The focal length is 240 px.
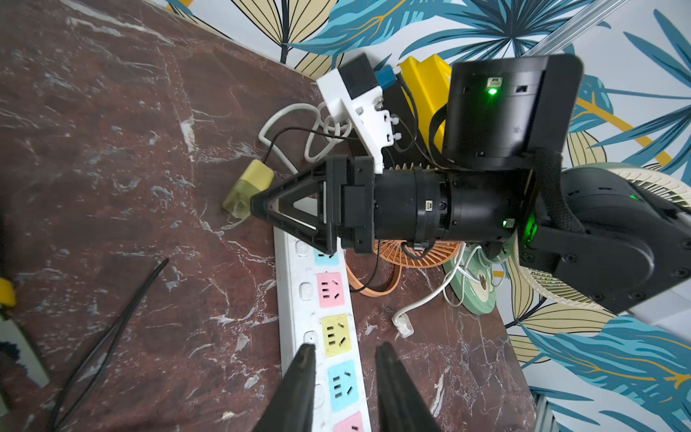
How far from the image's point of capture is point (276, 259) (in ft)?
0.861

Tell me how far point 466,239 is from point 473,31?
0.515 m

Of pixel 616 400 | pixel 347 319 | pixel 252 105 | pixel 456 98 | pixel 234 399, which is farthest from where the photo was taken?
pixel 616 400

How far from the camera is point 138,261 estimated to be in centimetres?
19.1

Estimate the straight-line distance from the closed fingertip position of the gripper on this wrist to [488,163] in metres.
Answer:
0.140

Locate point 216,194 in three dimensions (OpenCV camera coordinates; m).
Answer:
(-0.133, -0.020, 0.250)

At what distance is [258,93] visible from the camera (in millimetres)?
339

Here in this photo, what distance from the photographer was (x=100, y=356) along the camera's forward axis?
161 mm

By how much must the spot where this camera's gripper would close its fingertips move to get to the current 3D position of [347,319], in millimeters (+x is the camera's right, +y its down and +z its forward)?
(4, 56, 170)

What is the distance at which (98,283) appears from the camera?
0.173m

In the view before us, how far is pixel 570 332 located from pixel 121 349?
0.816 metres

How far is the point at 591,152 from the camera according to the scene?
1.774 ft

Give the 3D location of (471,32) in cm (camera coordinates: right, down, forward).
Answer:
(26.1, -35.2, 49.8)

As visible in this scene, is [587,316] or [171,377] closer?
[171,377]

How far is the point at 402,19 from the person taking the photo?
0.428 metres

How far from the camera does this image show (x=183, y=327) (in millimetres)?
195

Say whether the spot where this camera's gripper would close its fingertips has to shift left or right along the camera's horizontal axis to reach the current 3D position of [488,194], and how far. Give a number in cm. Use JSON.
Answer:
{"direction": "right", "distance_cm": 10.5}

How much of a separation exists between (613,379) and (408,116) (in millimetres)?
703

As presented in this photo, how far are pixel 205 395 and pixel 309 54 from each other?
1.545 feet

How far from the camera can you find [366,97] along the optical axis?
0.195 m

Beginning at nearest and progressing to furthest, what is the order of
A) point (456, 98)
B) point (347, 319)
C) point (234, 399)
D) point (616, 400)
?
point (456, 98) → point (234, 399) → point (347, 319) → point (616, 400)

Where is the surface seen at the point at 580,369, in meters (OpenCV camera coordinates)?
(0.548, 0.336, 0.560)

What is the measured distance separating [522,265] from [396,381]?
141 millimetres

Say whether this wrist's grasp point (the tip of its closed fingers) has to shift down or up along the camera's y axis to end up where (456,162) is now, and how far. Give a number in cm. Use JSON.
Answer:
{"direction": "up", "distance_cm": 8.5}

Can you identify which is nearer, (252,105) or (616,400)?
(252,105)

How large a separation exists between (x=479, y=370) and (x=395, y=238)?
42.3 cm
